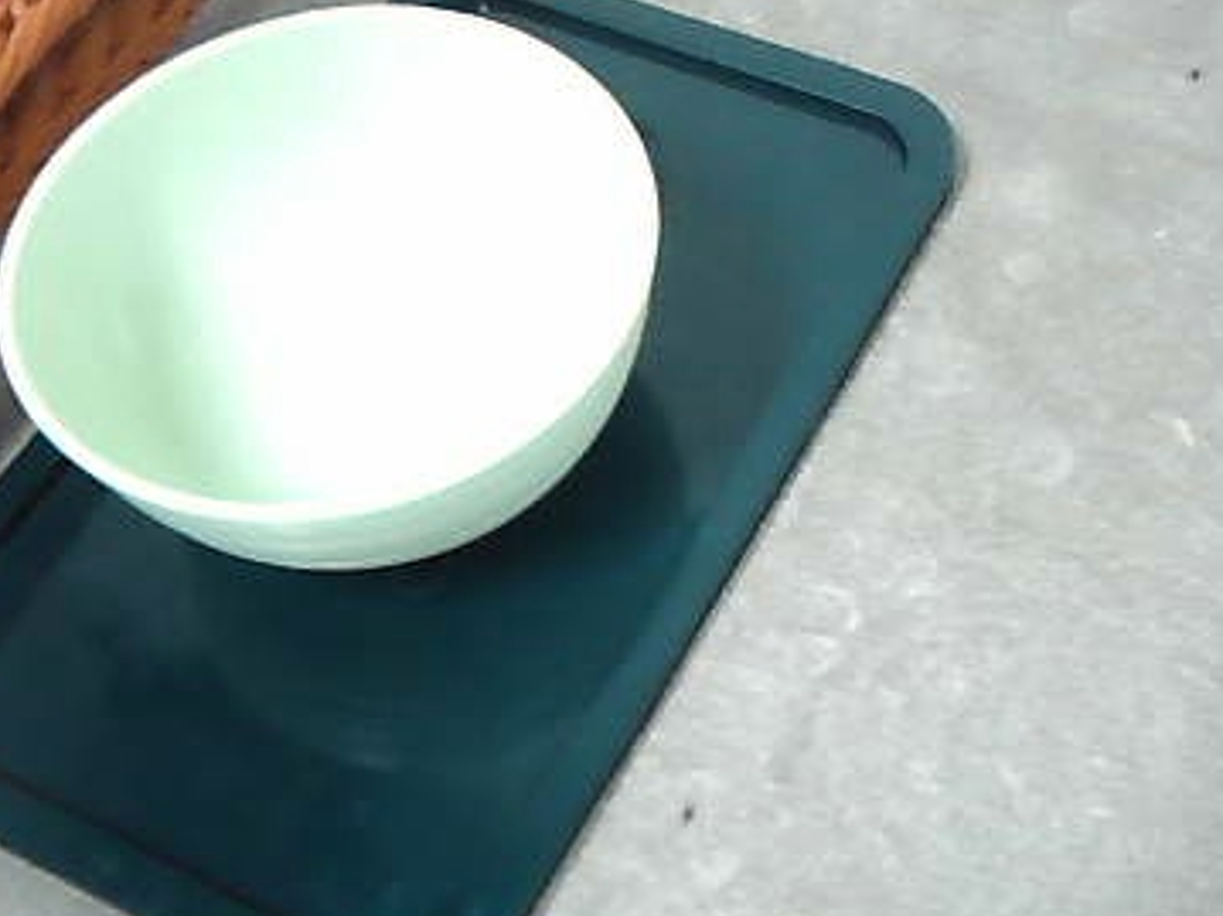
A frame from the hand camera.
The physical width of the bowl comes out to 128 mm.
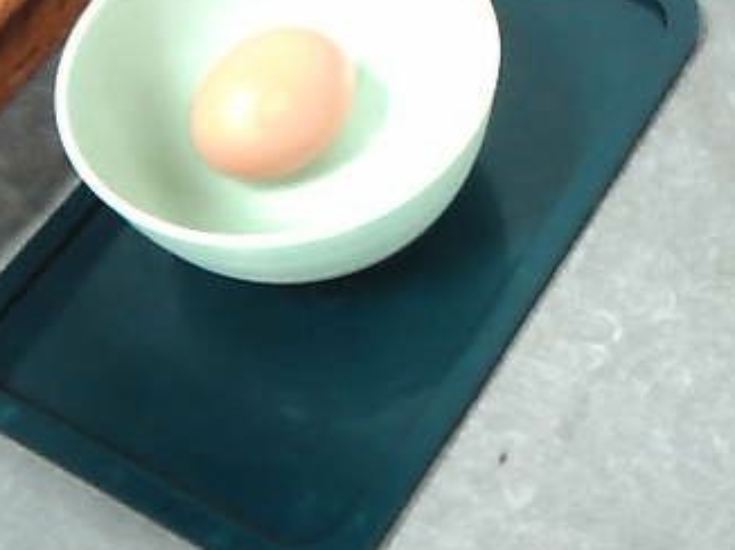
The physical width of the egg comes out to 57 mm.
